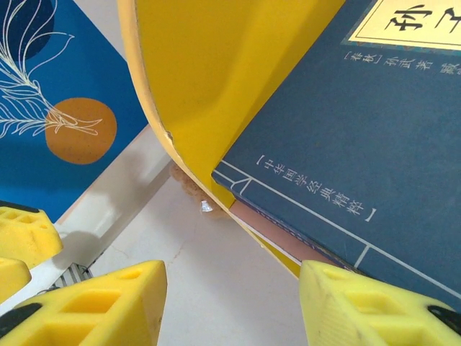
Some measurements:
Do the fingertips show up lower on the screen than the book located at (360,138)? yes
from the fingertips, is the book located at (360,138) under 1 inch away no
